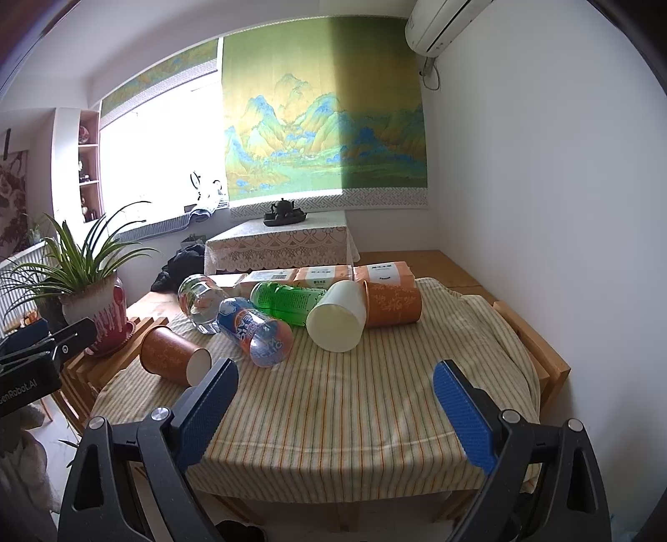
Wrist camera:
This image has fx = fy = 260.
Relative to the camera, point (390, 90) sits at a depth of 139.8 centimeters.
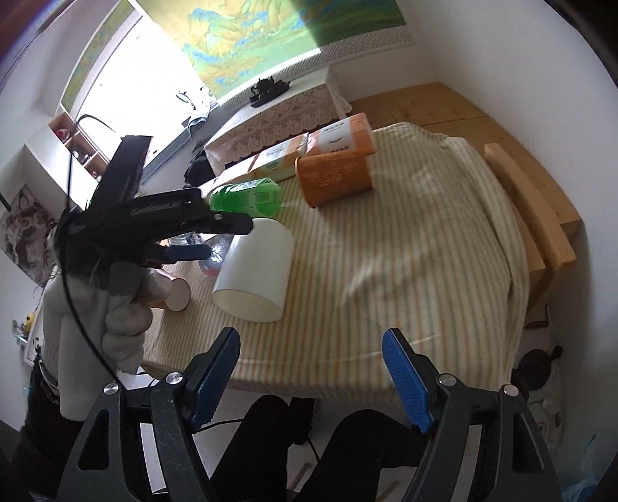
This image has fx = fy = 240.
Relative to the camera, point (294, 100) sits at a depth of 84.8 centimeters.
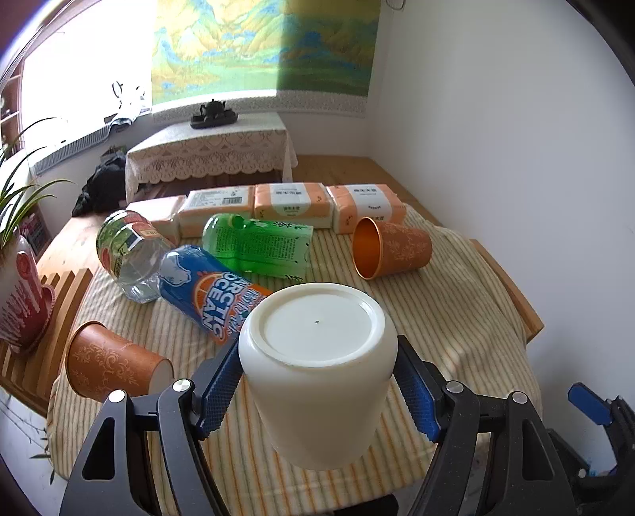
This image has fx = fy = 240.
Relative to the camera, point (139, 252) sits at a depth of 19.4 centimeters.
